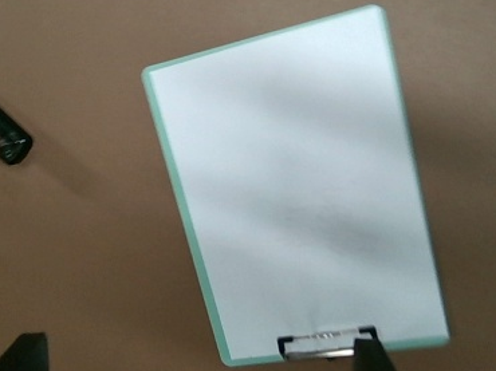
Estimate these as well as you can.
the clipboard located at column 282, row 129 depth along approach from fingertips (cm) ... 31
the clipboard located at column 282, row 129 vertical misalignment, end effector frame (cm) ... 5 up
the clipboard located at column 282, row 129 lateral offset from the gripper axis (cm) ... 5 right
